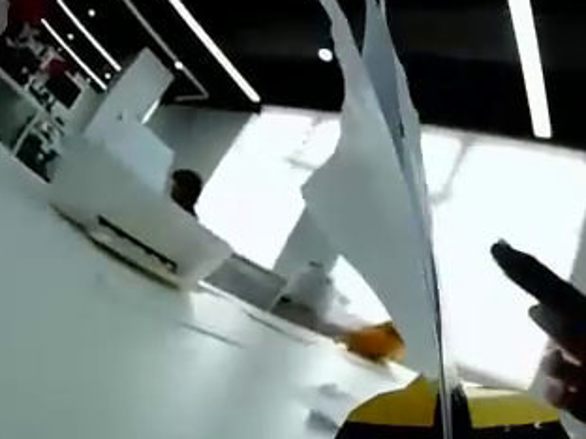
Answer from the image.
Report the depth value at point (226,105).
A) 18.4 feet
B) 32.0 feet
C) 10.6 feet
D) 55.6 feet
=> A
What's the additional depth of point (474,257) compared with point (536,340)?
A) 0.8 feet
B) 1.7 feet
C) 0.4 feet
D) 0.2 feet
=> B
Figure out whether point (459,179) or point (215,83) is nearer the camera.
A) point (215,83)
B) point (459,179)
=> B
Nearer to camera: point (442,199), or point (318,145)?
A) point (442,199)
B) point (318,145)
=> A
